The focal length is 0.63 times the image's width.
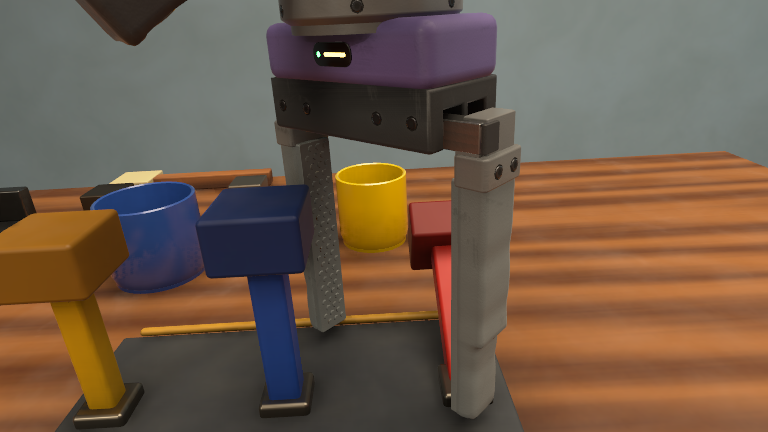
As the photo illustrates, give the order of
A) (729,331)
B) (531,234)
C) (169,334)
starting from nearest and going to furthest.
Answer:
(169,334), (729,331), (531,234)

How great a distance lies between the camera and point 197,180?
602mm

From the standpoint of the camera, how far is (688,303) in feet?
1.08

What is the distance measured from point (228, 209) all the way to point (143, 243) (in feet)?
0.73

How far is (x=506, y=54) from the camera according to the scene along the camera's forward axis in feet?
7.76

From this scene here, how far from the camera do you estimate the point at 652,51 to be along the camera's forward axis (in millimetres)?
2381

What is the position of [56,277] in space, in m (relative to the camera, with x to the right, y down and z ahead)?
(-0.117, 0.022, 0.173)

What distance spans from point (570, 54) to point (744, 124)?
3.384 feet

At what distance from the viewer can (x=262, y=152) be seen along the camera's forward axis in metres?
2.52

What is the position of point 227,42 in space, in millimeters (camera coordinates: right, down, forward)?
(-743, -824, 2308)

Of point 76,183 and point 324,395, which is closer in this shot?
point 324,395

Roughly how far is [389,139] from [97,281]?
12.3 centimetres

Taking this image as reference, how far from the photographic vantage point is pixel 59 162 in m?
2.51

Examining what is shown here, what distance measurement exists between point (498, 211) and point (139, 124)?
2652mm

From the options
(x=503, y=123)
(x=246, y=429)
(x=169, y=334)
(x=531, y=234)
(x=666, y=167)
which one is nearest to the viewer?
(x=503, y=123)

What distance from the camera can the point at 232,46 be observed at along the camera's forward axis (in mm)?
2315

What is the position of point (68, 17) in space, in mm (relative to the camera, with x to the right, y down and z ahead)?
(-1458, -917, 2246)

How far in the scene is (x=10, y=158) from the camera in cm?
249.2

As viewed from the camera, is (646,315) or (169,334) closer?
(169,334)

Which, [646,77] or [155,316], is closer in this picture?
[155,316]

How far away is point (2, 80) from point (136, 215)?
8.770 feet

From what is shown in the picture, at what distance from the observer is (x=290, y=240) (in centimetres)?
17.0

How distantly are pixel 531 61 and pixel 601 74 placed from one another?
0.36 metres
